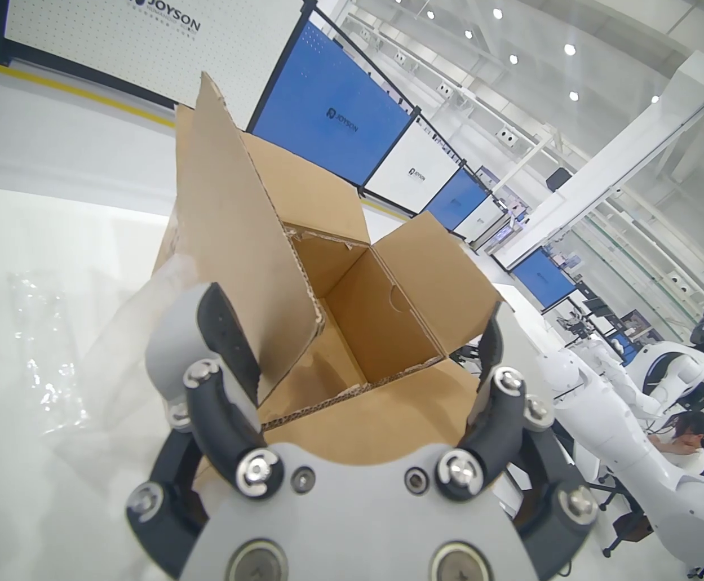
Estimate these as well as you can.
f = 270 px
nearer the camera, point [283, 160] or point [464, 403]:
Point [464, 403]
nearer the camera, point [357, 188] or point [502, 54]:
Point [357, 188]
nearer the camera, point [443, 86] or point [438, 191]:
Point [438, 191]
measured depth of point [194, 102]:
1.83 m
